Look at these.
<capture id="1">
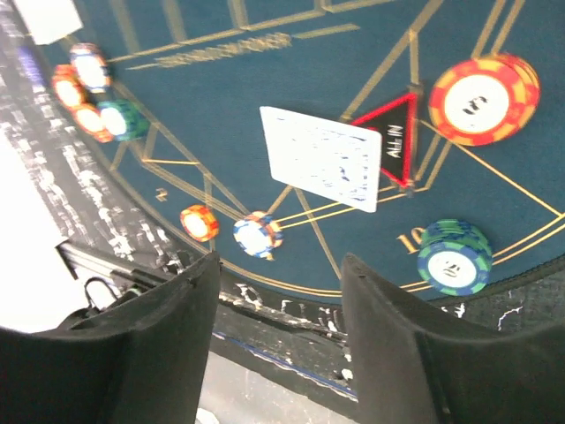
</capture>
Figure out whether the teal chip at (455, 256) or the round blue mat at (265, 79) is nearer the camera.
Depth-wise, of the round blue mat at (265, 79) and the teal chip at (455, 256), the nearer is the teal chip.

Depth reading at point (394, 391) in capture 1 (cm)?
Point (394, 391) in capture 1 has a depth from the camera of 8.6cm.

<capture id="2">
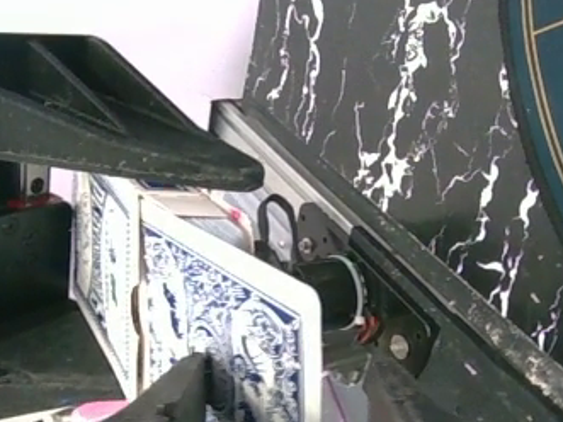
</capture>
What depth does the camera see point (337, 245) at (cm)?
From the look of it, point (337, 245) is 59.4cm from the camera.

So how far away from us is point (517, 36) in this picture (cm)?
Point (517, 36) has a depth from the camera of 40.1cm.

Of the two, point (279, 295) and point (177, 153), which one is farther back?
Of point (279, 295) and point (177, 153), the more distant from the viewpoint is point (177, 153).

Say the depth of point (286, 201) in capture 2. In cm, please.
Measured from the camera, point (286, 201) in capture 2 is 61.5cm away.

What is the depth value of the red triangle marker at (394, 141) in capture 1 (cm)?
The red triangle marker at (394, 141) in capture 1 appears at a camera distance of 20.7cm.

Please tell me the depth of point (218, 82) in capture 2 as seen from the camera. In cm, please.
Point (218, 82) in capture 2 lies at roughly 76.6cm from the camera.

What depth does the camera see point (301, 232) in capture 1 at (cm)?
Measured from the camera, point (301, 232) in capture 1 is 30.0cm away.

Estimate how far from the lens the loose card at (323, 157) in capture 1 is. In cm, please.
The camera's distance to the loose card at (323, 157) in capture 1 comes out to 24.5cm.

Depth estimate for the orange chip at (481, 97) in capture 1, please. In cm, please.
The camera is separated from the orange chip at (481, 97) in capture 1 by 15.8cm.

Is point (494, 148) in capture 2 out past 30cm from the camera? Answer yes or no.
yes

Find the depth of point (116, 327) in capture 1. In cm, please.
Point (116, 327) in capture 1 is at a depth of 7.1cm.

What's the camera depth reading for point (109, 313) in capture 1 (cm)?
The distance between the lens and point (109, 313) in capture 1 is 8.3cm.

